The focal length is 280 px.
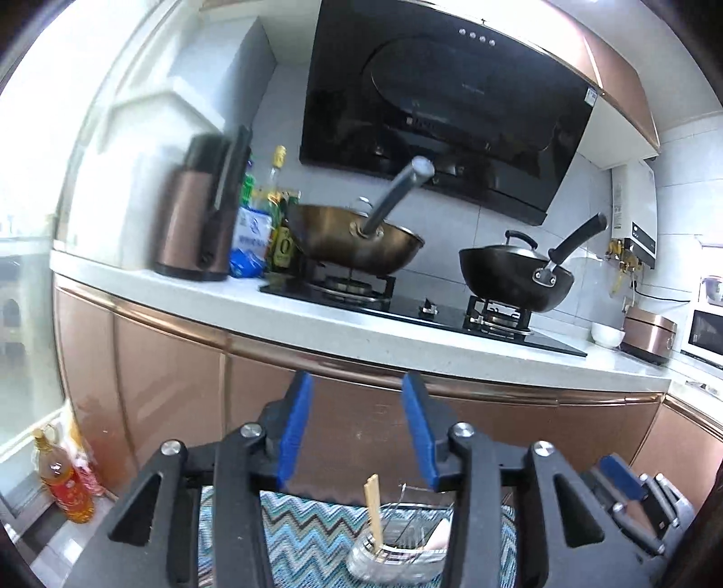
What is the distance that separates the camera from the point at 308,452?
399mm

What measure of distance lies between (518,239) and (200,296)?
0.778 m

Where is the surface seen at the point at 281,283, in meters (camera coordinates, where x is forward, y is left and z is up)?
(0.569, 0.162, 0.043)

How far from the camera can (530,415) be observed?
0.394 m

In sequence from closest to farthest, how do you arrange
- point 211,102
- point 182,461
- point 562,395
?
1. point 182,461
2. point 562,395
3. point 211,102

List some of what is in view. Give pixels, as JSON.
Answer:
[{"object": "holder", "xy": [397, 550]}]

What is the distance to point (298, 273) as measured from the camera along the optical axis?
2.751ft

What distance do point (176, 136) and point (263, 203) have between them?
299mm

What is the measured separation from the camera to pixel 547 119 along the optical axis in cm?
51.9

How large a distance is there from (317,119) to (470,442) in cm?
90.9

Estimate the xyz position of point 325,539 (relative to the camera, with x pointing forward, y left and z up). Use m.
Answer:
(0.325, 0.052, -0.378)

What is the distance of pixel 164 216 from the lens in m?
0.398

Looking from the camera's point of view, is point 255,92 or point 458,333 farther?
point 255,92

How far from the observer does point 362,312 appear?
44.9 centimetres

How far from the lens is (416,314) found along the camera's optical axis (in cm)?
50.6

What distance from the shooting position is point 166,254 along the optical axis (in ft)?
1.294

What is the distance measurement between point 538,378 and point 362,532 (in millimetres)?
389

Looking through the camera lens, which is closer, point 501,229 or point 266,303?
point 266,303
